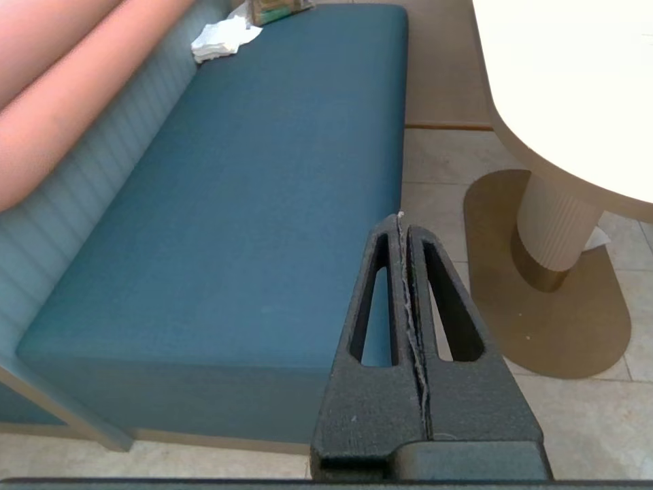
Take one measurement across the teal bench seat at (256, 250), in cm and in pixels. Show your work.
Physical size ≈ 118.0 cm
Endpoints: (139, 427), (406, 24)
Size in pixels = √((406 - 139)² + (427 - 24)²) = 483 px
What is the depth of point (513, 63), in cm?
46.6
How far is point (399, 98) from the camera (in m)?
1.00
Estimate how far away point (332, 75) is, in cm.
103.6
